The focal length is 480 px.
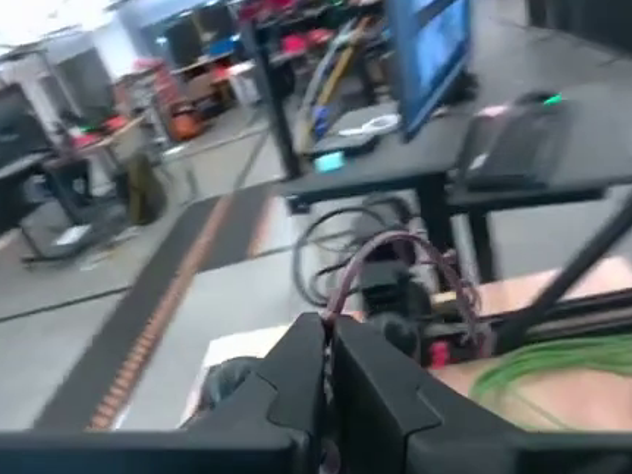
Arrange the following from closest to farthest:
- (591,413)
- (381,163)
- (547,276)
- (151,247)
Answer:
(591,413) → (547,276) → (381,163) → (151,247)

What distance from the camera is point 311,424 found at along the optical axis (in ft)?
0.198

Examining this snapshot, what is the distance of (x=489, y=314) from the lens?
2.528ft

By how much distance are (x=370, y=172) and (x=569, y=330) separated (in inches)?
22.24

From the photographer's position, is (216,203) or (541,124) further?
(216,203)

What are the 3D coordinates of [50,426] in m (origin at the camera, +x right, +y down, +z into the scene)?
(-1.379, 0.982, 2.334)

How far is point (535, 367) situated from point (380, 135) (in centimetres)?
77.3

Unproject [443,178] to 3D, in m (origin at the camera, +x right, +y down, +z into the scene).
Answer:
(0.274, -0.127, 1.053)

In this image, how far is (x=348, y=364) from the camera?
3.33 inches

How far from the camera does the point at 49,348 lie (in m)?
3.027

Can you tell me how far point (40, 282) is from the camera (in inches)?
160.72

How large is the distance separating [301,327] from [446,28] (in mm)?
1181

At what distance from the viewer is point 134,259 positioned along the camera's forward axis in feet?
12.755

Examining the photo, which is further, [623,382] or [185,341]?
[185,341]

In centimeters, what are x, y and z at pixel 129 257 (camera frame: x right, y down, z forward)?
(-159.0, 17.4, 394.3)

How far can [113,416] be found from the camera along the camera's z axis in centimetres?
224.9

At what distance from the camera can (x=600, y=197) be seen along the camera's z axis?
0.952 meters

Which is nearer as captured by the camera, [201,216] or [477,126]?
[477,126]

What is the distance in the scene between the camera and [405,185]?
42.65 inches

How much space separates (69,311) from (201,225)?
4.134 ft

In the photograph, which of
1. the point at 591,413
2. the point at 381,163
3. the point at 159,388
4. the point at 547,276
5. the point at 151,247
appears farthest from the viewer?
the point at 151,247

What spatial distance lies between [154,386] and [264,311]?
0.696 meters

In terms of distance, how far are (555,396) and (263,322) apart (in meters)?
2.028
